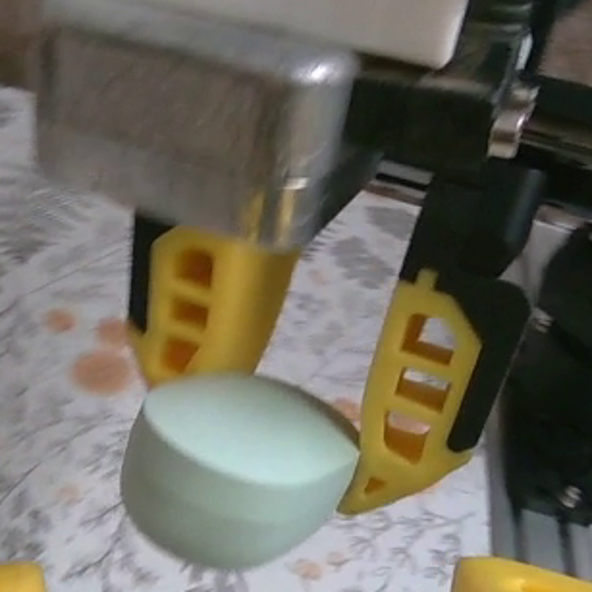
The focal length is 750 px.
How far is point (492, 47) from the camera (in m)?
0.088
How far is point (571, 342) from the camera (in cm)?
47.8
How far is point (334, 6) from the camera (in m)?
0.084
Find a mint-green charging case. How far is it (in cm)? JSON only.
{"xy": [234, 469], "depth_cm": 13.7}
